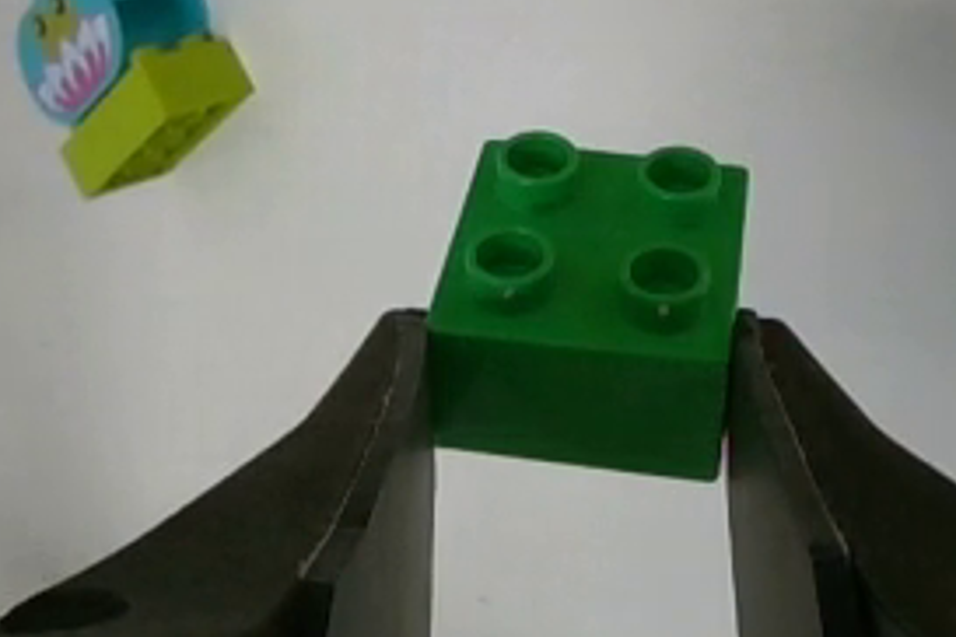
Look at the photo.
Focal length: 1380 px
(1) Is pulling the lime-green brick located at x=180, y=92 to the right in the photo a way to move it away from the green lego brick located at x=583, y=302?
[a] yes
[b] no
Solution: [b] no
(2) If the lime-green brick located at x=180, y=92 tows the green lego brick located at x=583, y=302 behind it, which way is the pair heading in the image, right or left?
[a] left
[b] right
Solution: [a] left
